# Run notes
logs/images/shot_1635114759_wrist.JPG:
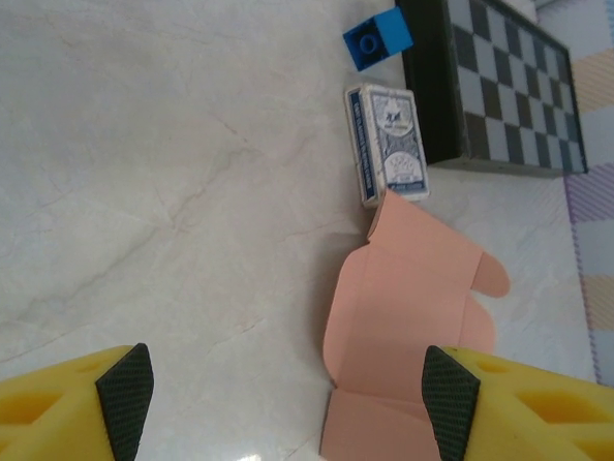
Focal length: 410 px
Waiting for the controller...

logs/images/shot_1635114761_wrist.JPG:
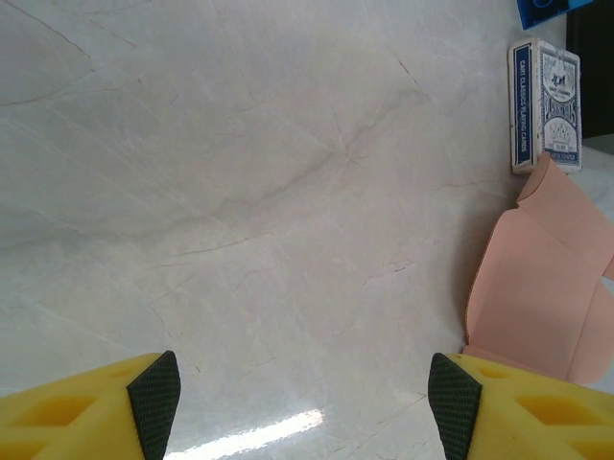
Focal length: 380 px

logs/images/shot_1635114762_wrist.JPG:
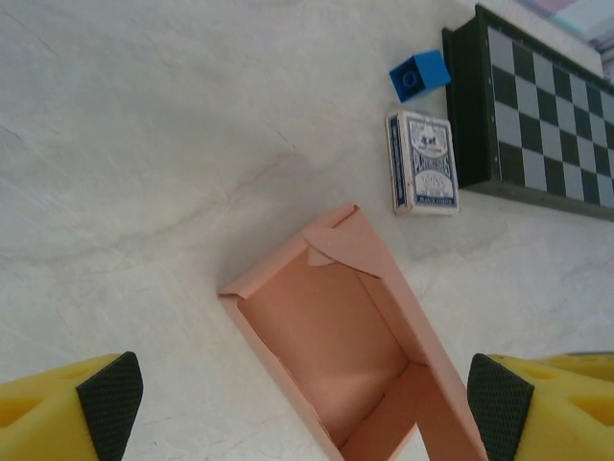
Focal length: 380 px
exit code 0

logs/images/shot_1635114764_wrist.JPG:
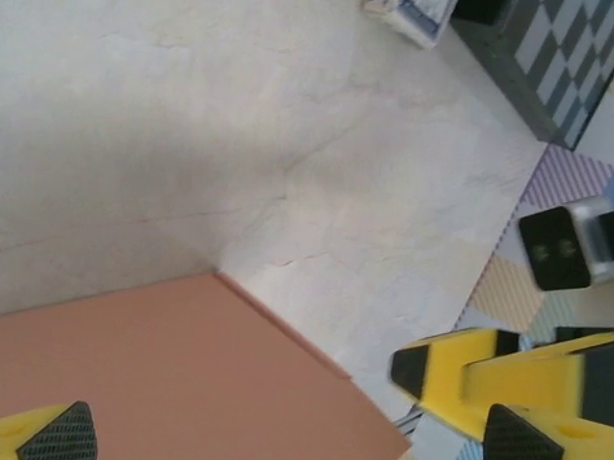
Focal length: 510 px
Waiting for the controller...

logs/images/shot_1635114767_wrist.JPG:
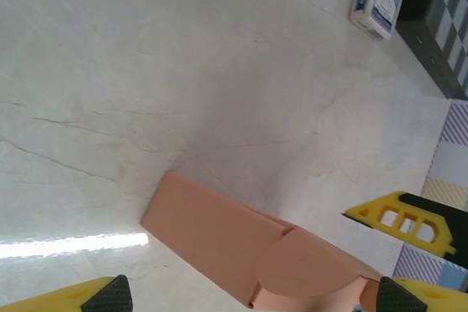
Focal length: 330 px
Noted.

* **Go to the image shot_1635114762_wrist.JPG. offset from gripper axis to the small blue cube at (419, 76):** 10.5 centimetres to the right / 5.0 centimetres up
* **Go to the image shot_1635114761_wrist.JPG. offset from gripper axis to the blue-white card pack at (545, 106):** 16.9 centimetres to the right / 3.7 centimetres up
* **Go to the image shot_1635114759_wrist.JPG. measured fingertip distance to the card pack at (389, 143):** 24.2 centimetres
